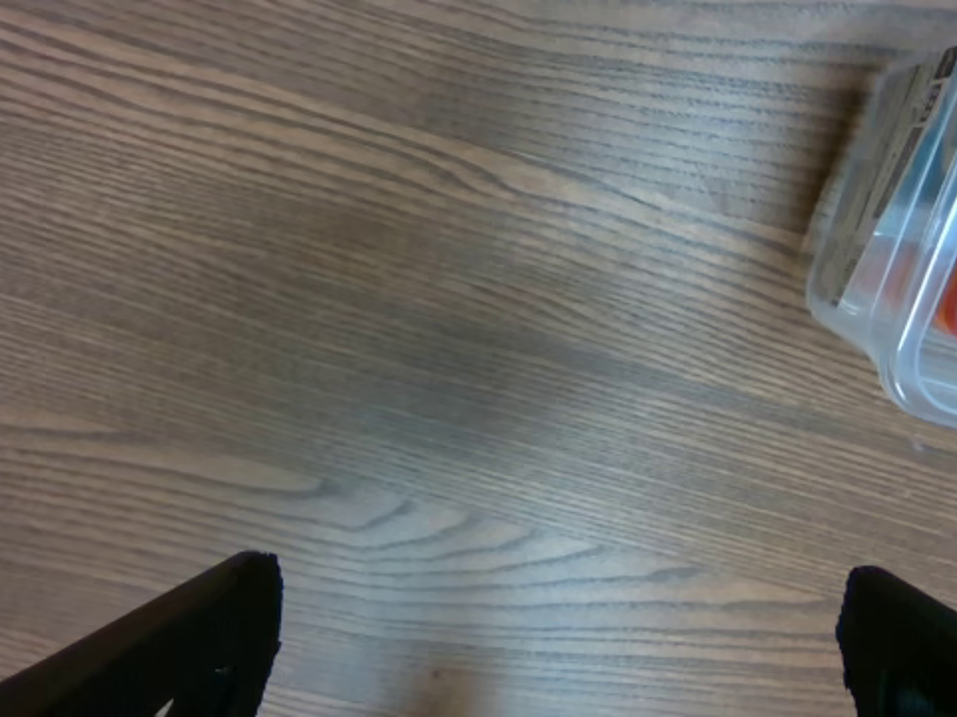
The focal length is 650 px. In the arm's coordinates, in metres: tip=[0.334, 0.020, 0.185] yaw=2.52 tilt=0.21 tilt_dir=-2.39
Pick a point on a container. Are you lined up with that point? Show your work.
Container: at (904, 218)
Spot straight below the gripper: (538, 328)
Offset right in the picture ~ 0.112 m
Offset up in the picture ~ 0.051 m
Picture right, in the arm's axes = (cos(yaw), sin(yaw)) = (cos(2.52), sin(2.52)) = (-0.813, 0.582)
Picture up, in the arm's axes = (-sin(yaw), cos(yaw)) = (-0.582, -0.813)
Move = offset right * picture right + offset up * picture up = 0.112 * (-0.813, 0.582) + 0.051 * (-0.582, -0.813) = (-0.121, 0.024) m
New position = tip + move = (0.334, 0.020) + (-0.121, 0.024) = (0.213, 0.044) m
Length of the move = sqrt((-0.121)**2 + 0.024**2) = 0.123 m
Lined up (within 0.02 m)? 0.123 >= 0.02, so no
